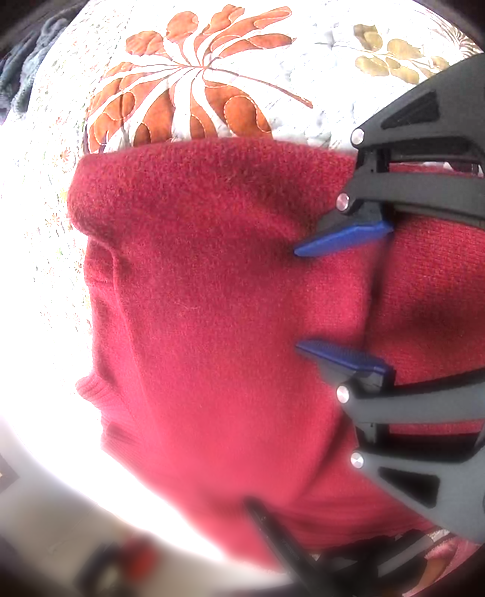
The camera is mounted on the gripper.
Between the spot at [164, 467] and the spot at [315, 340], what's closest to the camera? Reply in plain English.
That would be the spot at [315, 340].
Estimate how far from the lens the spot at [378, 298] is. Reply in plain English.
It's about 0.103 m away.
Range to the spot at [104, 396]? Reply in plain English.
Maybe 0.186 m.
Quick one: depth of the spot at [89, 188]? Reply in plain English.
0.097 m, roughly.
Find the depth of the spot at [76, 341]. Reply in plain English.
About 0.193 m.
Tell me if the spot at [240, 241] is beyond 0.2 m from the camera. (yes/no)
no
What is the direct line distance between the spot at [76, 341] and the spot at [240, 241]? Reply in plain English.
The distance is about 0.209 m.
